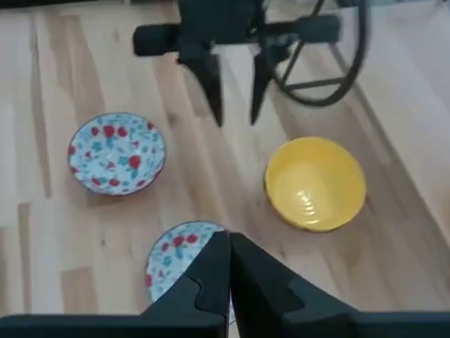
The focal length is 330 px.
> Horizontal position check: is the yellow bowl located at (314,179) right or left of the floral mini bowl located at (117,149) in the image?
Right
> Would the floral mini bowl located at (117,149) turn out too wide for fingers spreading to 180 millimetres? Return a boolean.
False
